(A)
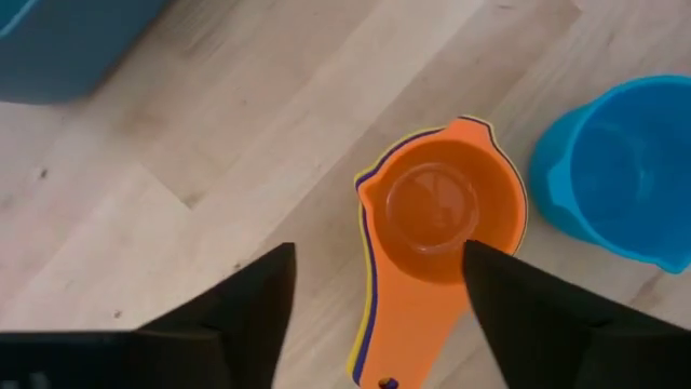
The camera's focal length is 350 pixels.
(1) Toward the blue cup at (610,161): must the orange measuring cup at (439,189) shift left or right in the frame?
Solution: right
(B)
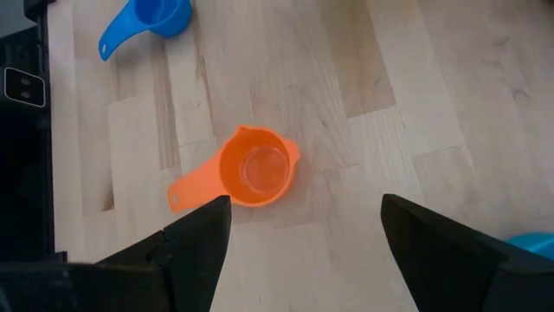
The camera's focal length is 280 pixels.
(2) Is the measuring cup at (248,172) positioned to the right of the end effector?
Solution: No
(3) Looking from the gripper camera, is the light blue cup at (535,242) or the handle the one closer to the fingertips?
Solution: light blue cup
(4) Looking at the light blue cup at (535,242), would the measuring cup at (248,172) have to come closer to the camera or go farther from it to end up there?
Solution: closer
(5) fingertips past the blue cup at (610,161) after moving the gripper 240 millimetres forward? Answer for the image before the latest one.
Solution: Yes
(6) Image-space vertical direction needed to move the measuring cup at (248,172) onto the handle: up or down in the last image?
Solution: up
